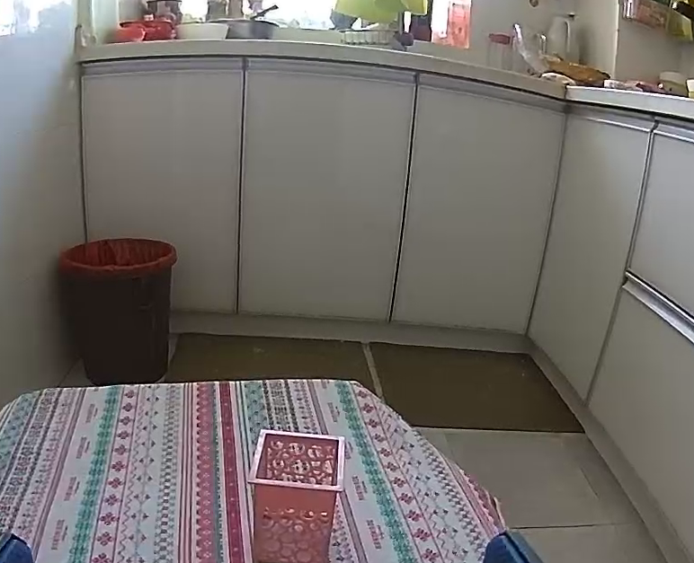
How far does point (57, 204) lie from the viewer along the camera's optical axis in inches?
43.81

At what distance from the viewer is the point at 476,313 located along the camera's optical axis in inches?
59.34

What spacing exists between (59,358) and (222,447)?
2.424ft

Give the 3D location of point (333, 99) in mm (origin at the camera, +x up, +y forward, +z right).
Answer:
(437, 1278, -20)

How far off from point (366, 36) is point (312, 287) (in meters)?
0.853

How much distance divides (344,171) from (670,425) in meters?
0.911

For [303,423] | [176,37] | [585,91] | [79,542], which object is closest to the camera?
[79,542]

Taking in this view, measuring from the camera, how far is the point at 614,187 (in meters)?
1.118

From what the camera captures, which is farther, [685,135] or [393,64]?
[393,64]

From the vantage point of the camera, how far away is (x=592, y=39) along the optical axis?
162.6 centimetres

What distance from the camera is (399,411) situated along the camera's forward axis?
121.9 centimetres

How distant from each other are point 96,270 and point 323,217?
565 mm

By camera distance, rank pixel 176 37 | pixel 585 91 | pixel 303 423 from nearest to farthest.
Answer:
pixel 303 423
pixel 585 91
pixel 176 37

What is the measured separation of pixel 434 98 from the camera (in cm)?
129.7

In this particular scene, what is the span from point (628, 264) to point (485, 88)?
1.789 feet

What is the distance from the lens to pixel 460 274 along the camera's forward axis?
1459mm

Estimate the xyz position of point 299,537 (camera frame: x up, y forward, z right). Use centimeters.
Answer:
(-21.9, 44.0, -3.7)

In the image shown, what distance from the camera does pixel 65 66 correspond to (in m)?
1.084

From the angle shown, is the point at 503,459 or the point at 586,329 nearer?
the point at 503,459

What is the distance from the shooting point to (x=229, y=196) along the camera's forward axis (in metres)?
1.331

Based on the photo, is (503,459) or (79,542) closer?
(79,542)

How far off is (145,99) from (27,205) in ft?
1.387

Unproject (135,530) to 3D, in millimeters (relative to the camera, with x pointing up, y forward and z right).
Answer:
(-236, 464, -201)
